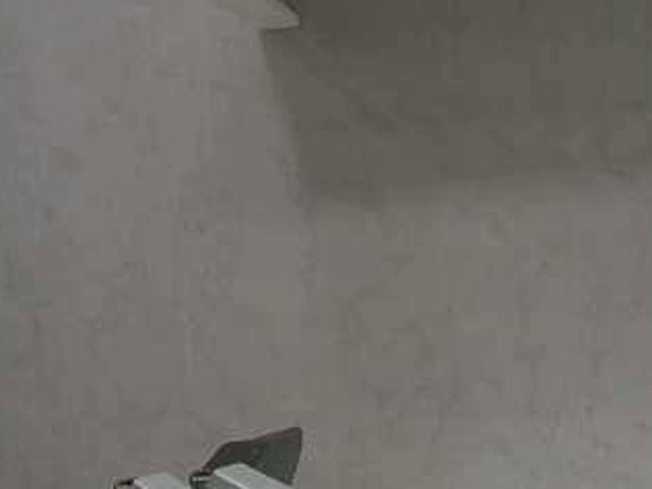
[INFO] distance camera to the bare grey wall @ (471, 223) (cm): 57.2
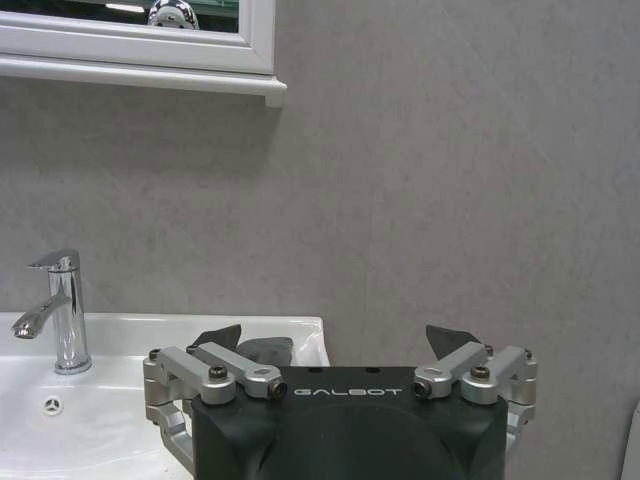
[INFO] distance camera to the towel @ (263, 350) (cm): 59.2
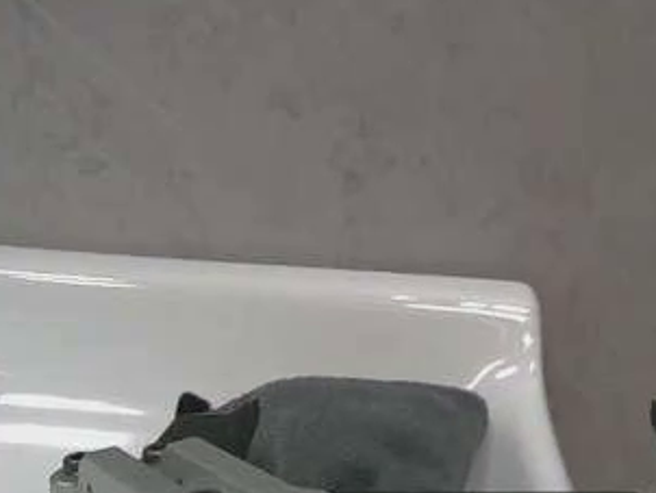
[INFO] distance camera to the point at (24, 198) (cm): 35.7
